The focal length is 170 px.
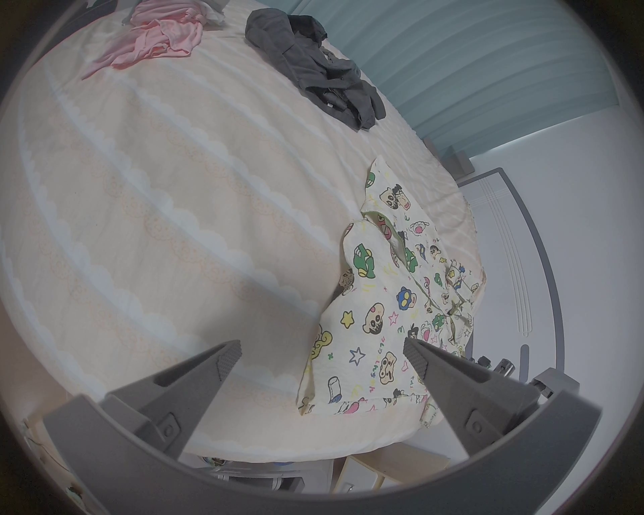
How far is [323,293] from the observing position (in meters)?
0.183

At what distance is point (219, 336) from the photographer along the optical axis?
4.49 inches

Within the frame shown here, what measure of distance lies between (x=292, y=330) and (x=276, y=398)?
6.5 centimetres

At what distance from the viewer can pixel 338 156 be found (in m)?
0.258

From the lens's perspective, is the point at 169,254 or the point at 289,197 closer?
the point at 169,254

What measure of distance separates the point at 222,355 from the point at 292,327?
8.3 centimetres

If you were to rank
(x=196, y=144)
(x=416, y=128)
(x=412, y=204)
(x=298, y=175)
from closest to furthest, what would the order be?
(x=196, y=144), (x=298, y=175), (x=412, y=204), (x=416, y=128)

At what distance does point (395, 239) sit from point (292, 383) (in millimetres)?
241

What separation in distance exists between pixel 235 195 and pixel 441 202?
715mm

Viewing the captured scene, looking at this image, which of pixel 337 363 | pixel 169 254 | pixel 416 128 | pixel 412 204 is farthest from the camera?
pixel 416 128

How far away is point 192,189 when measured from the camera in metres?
0.121

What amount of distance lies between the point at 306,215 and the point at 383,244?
0.423ft

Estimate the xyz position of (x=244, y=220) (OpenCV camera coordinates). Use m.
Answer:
(-0.068, -0.033, 0.147)

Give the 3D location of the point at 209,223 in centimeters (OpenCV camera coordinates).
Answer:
(-9.2, -2.8, 12.7)

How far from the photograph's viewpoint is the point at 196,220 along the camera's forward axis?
120 mm

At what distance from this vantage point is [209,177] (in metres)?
0.132

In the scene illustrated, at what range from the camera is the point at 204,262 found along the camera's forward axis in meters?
0.119

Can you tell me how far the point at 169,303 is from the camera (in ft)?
0.318

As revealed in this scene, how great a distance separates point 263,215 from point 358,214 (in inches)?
5.73

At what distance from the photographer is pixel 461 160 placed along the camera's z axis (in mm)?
1068

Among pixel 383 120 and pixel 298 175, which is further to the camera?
pixel 383 120

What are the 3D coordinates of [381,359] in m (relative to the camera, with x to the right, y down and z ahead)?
(0.086, 0.145, 0.216)

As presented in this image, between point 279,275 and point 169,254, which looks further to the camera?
point 279,275
